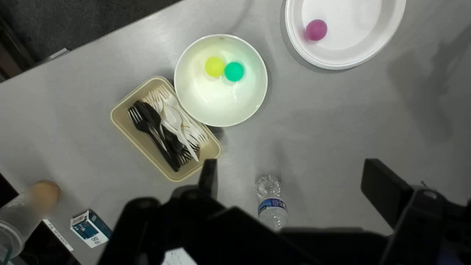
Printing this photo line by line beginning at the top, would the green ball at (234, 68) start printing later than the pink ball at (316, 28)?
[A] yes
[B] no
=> A
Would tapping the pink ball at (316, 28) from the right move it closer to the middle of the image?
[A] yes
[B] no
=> A
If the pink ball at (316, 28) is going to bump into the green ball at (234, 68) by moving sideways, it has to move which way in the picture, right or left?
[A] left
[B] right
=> A
